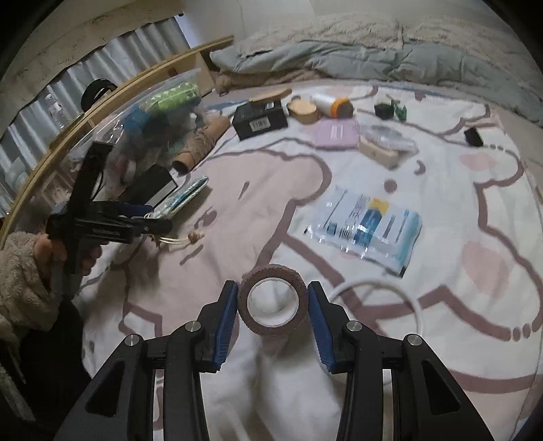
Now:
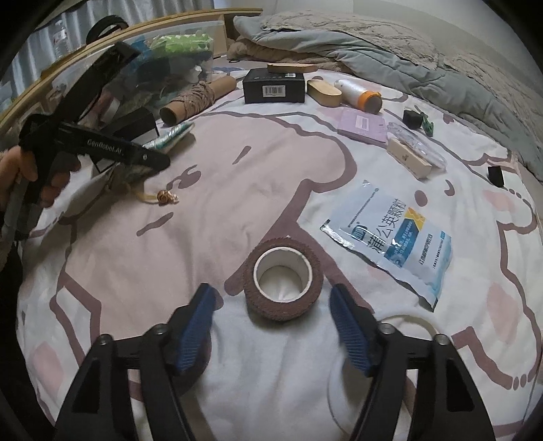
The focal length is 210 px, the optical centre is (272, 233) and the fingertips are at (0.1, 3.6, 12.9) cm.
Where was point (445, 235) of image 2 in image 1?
[409, 212]
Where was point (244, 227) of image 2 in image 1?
[251, 243]
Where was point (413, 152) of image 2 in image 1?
[379, 147]
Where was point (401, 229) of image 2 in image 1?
[365, 218]
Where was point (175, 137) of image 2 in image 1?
[189, 194]
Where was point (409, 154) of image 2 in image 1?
[376, 150]
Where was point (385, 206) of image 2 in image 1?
[352, 203]
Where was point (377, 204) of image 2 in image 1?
[345, 203]
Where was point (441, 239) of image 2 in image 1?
[404, 217]
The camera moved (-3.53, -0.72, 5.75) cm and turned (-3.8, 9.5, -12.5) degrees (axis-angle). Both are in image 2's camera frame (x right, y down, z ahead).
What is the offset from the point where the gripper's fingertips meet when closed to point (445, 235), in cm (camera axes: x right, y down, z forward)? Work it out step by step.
Same point in image 1: (409, 212)
Lens distortion: too large to triangulate
Depth by eye ~ 12.4 cm
Right of the camera ~ 13.6 cm
Down from the camera ~ 0.2 cm
From the fingertips = (right, down, depth) - fingertips = (13.6, 0.2, 12.4) - (0.1, 3.6, 12.9) = (13.5, -3.4, -0.5) cm
Between the fingers? no
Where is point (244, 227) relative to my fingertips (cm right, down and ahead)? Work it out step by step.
Same point in image 1: (251, 243)
Lens distortion: small
Without the rotation = (251, 243) rotated by (3.8, -9.5, 12.5) degrees = (215, 220)
Shift in x = 215 - 244 = -29 px
Pixels from centre = 215 - 272 = -57 px
Depth = (focal length * move right - pixels from centre * move ahead) / shift = (210 * (-3.53) - (-57) * 5.75) / (-29) = (-741.3 - (-327.75)) / (-29) = -413.55 / (-29) = 14.3 cm
Right of the camera = (x - centre x) * depth / focal length = (244 - 272) * 14.3 / 210 = -1.9 cm
Down from the camera = (y - centre y) * depth / focal length = (227 - 233) * 14.3 / 210 = -0.4 cm
From the fingertips = (right, down, depth) - fingertips = (-1.9, -0.4, 14.3) - (0.1, 3.6, 12.9) = (-2.0, -4.0, 1.4) cm
Between the fingers? no
